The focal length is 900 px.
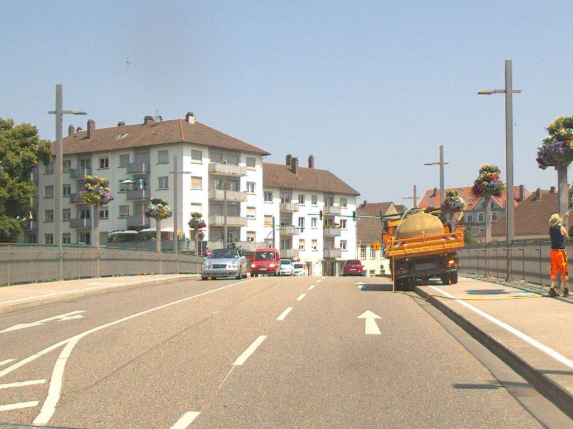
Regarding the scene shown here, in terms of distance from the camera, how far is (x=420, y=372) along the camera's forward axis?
10311mm

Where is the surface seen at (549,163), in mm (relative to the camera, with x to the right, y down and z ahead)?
(6528, -1202, 22155)

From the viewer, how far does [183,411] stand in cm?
794

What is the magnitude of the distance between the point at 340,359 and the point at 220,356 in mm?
1525

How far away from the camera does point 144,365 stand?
426 inches

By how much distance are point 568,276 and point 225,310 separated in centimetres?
781

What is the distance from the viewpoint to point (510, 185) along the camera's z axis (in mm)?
29504

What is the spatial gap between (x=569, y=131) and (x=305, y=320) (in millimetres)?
8620

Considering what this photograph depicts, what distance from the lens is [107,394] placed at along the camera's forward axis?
8.86 meters

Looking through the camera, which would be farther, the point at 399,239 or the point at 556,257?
the point at 399,239

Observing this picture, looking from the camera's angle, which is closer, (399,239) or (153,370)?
(153,370)

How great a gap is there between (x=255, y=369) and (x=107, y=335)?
15.7 feet

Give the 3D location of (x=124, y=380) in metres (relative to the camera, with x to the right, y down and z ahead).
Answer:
(-1.74, 1.71, 9.72)

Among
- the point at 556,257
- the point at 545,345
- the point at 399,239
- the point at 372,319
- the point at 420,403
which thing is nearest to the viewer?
the point at 420,403

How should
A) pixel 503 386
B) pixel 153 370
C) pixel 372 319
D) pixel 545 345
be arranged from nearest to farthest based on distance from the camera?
pixel 503 386 → pixel 153 370 → pixel 545 345 → pixel 372 319

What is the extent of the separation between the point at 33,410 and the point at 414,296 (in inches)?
707

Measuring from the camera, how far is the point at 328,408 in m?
8.13

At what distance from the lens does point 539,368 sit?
961 cm

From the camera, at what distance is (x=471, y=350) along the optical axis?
12.4 meters

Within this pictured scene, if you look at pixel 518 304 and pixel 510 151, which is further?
pixel 510 151

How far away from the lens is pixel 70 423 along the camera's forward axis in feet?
24.2

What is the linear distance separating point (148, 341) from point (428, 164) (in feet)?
132

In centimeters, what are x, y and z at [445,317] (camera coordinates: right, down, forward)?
(317, 195, 1781)
